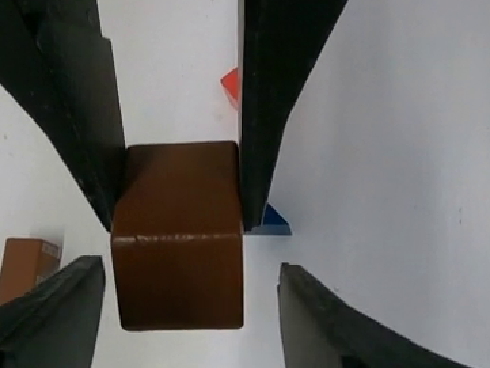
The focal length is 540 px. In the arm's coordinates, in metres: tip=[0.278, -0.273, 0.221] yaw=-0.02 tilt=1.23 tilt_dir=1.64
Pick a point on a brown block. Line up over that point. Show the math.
Brown block: at (177, 223)
Spot straight below the gripper: (187, 275)
Offset right in the picture ≈ 0.006 m
Offset up in the picture ≈ 0.005 m
Picture right, in the arm's axes = (cos(yaw), sin(yaw)) = (cos(-0.02), sin(-0.02)) = (1.000, -0.020)
Picture up, in the arm's axes = (-sin(yaw), cos(yaw)) = (0.020, 1.000)
Move = offset right · picture right + offset up · picture up = 0.006 · (1.000, -0.020) + 0.005 · (0.020, 1.000) = (0.006, 0.005) m
Target = tip + move = (0.278, -0.273) + (0.006, 0.005) = (0.284, -0.268) m
Length of the move = √(0.006² + 0.005²) = 0.008 m
Lined up before moving (within 0.02 m)? 0.008 < 0.02, so yes
